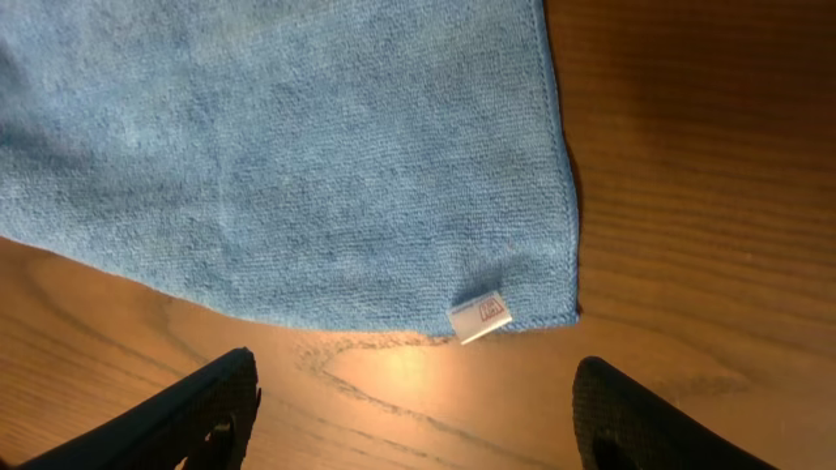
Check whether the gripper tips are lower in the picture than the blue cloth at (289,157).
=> Yes.
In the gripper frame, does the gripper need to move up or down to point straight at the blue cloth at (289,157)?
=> For pointing at the blue cloth at (289,157), the required vertical shift in the gripper frame is up.
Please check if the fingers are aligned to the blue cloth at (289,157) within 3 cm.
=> no
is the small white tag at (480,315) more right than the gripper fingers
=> yes
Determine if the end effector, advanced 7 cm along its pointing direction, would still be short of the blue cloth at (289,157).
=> yes
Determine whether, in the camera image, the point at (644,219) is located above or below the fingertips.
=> In the camera image, the point at (644,219) is above the fingertips.
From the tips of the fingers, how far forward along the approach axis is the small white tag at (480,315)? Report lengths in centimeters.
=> Depth-wise, along the approach, the small white tag at (480,315) lies in front of the fingers by 7.5 cm.
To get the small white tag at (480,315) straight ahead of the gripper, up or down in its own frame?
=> In the tool frame, pointing straight at the small white tag at (480,315) requires the gripper to move down.
